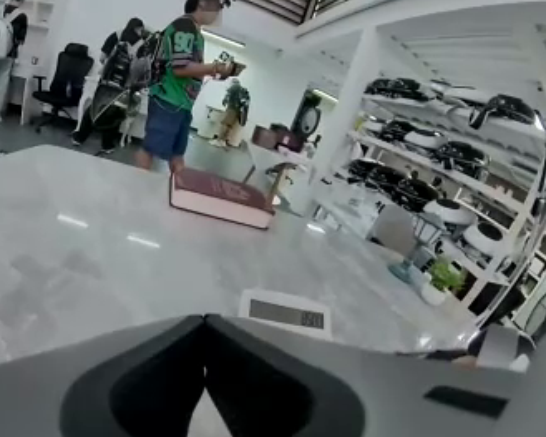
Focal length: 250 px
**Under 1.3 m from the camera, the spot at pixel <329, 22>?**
No.

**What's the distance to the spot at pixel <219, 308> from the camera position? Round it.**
Somewhere near 0.3 m.

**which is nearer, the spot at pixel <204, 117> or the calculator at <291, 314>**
That would be the calculator at <291, 314>.

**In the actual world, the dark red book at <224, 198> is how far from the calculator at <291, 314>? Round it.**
Best guess: 0.3 m.

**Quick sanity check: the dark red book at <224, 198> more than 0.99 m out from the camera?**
No.

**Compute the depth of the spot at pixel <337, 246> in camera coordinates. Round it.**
0.7 m.

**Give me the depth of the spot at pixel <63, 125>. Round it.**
2.4 m or so.

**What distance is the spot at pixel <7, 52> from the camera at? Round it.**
1.3 m or so.

